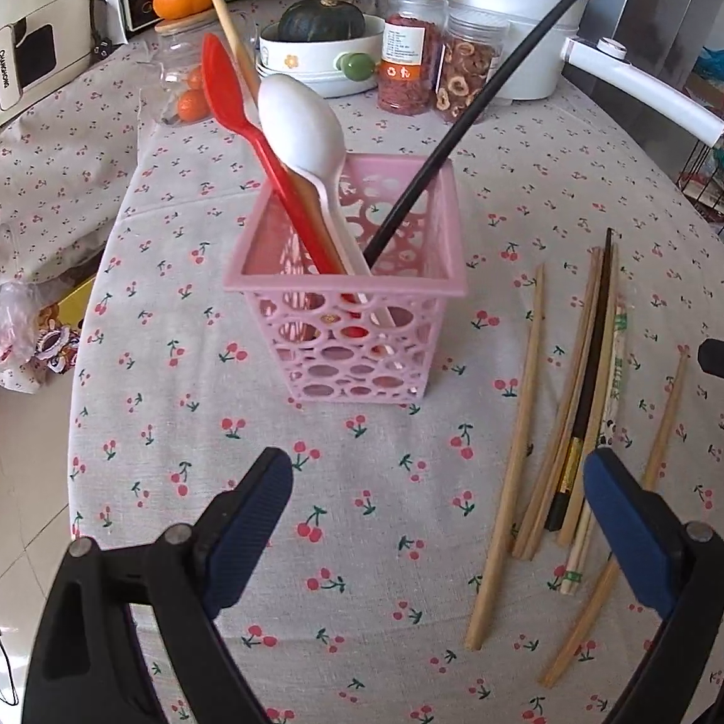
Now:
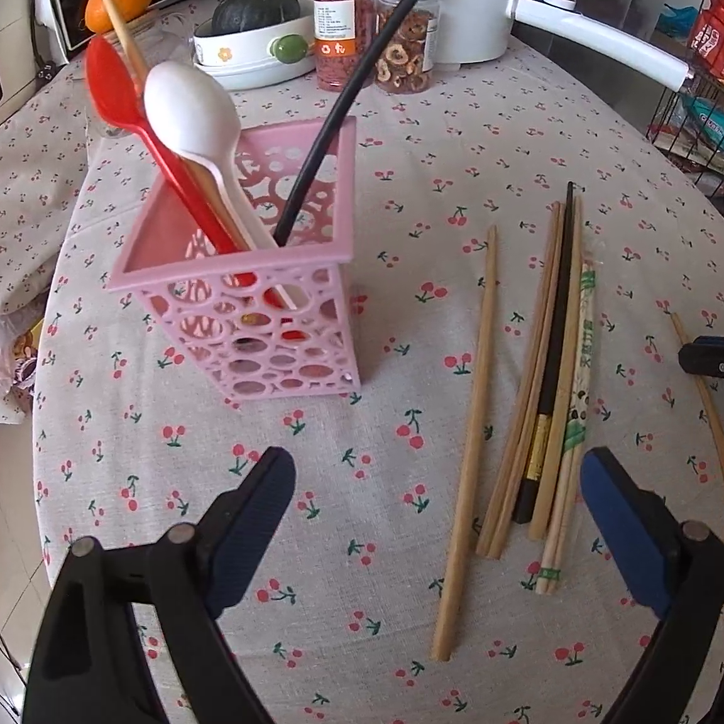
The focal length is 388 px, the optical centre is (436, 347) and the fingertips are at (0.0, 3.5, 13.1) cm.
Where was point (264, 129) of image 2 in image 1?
[367, 157]
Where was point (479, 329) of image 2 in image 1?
[526, 358]
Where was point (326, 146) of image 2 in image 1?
[425, 183]
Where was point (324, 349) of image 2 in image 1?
[404, 364]
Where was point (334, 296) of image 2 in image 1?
[432, 322]
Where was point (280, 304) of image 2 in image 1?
[383, 322]
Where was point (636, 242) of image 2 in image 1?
[663, 290]
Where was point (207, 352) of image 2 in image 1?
[294, 355]
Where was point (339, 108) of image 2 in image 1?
[442, 150]
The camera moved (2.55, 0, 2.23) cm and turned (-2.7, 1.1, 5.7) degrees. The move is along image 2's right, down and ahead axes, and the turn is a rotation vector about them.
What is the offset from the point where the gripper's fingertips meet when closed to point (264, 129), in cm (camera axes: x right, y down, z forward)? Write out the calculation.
In image 1: (367, 157)
Lens distortion: too large to triangulate
Depth by eye ≈ 11.9 cm
Right of the camera ≈ -6.5 cm
Down from the camera ≈ -8.3 cm
From the fingertips = (right, down, depth) - fingertips = (-6.5, -8.3, 11.9) - (0.0, 3.5, 13.1) = (-6.5, -11.8, -1.2) cm
Between the fingers? no
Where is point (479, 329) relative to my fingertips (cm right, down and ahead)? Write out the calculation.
In image 1: (526, 358)
Lens distortion: small
Without the rotation = (526, 358) rotated by (2.7, -1.1, -5.7) degrees = (518, 331)
Parallax in x = 518 - 479 = 39 px
Pixels from centre = 518 - 436 = 82 px
Depth = (focal length · move right - pixels from centre · move ahead) / parallax = (388 · 2.55 - 82 · 2.23) / 39 = (989.4 - 182.86) / 39 = 806.54 / 39 = 20.7 cm
Right of the camera = (x - centre x) · depth / focal length = (479 - 436) · 20.7 / 388 = 2.3 cm
Down from the camera = (y - centre y) · depth / focal length = (329 - 347) · 20.7 / 388 = -1.0 cm
From the fingertips = (right, down, depth) - fingertips = (2.3, -1.0, 20.7) - (0.0, 3.5, 13.1) = (2.3, -4.5, 7.6) cm
Between the fingers? no
